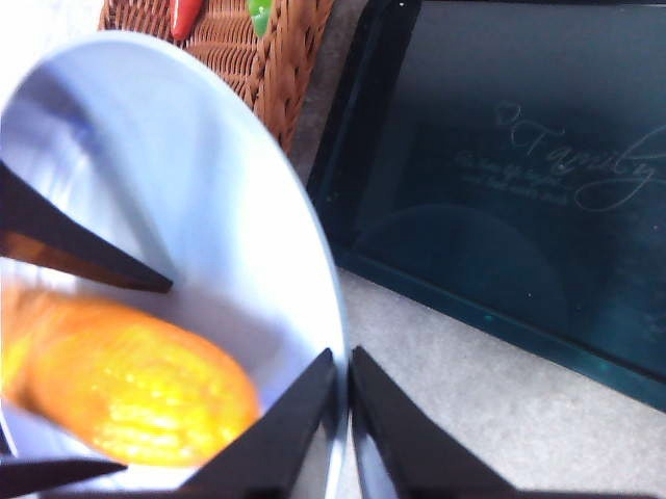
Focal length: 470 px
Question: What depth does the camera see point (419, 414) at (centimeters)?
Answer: Around 9 centimeters

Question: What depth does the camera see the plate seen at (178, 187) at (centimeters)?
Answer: Around 16 centimeters

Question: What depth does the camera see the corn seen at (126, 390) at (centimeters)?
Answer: Around 13 centimeters

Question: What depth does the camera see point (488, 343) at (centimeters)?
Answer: Around 22 centimeters

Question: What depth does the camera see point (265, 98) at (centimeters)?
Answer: Around 24 centimeters

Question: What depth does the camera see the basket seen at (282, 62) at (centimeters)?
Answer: Around 25 centimeters

